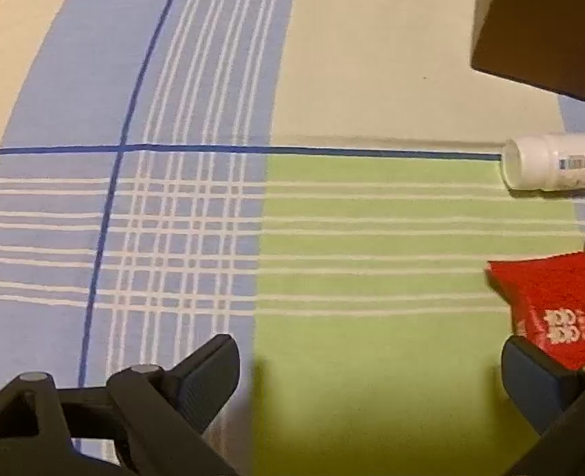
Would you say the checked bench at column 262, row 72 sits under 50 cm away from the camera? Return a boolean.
true
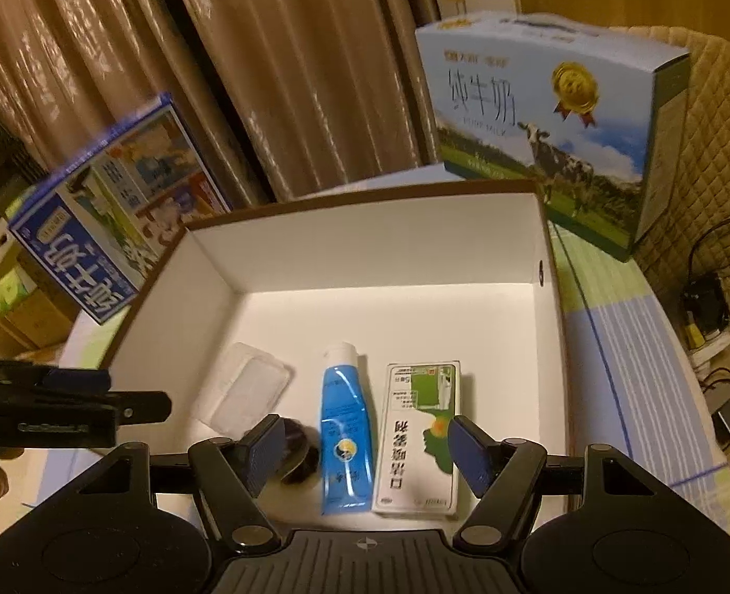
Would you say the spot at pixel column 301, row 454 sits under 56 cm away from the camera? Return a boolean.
true
